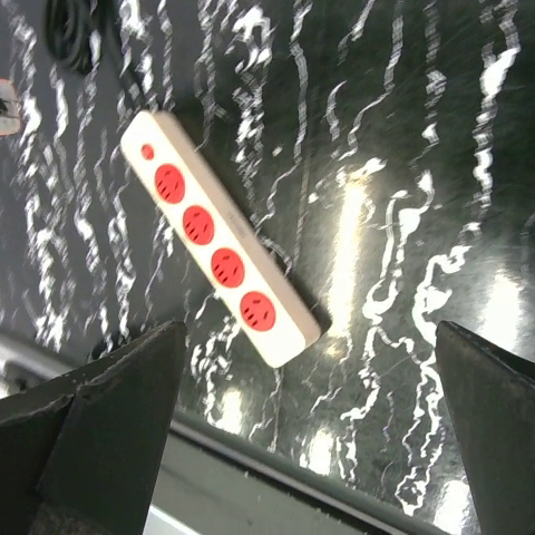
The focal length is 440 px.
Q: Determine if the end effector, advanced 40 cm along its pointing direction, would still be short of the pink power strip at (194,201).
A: no
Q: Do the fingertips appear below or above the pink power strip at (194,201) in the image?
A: below
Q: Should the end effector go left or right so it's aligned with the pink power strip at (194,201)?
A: left
